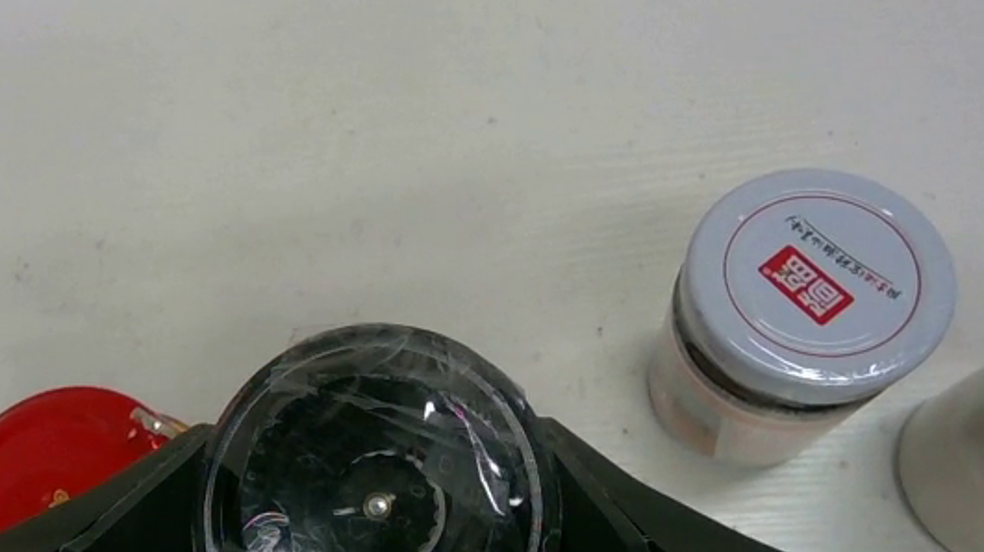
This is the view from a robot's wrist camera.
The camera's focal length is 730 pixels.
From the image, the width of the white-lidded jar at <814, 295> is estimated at 0.061 m.
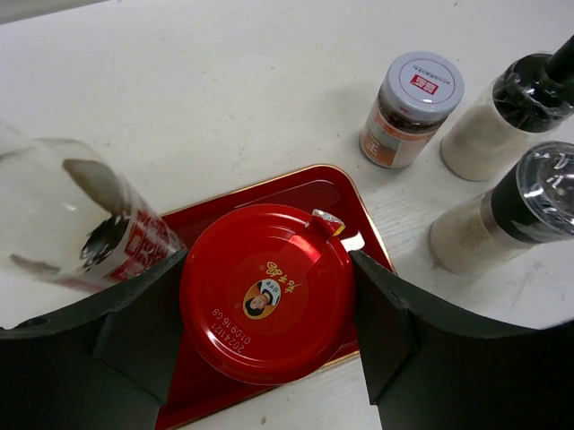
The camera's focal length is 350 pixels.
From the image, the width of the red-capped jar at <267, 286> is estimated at 0.064 m.
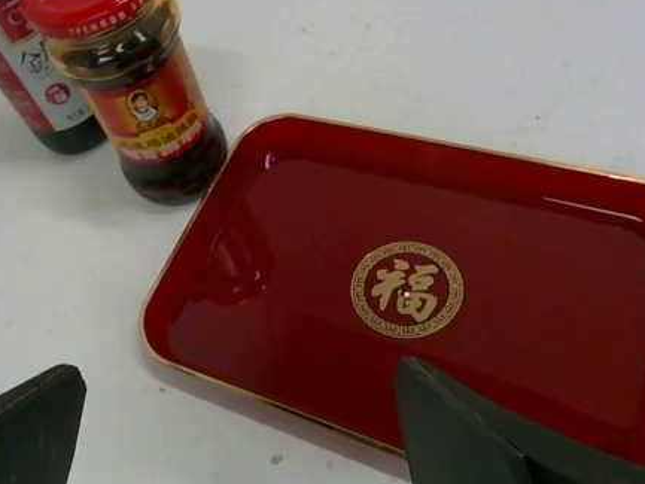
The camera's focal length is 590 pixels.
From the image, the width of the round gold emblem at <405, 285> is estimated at 0.055 m.
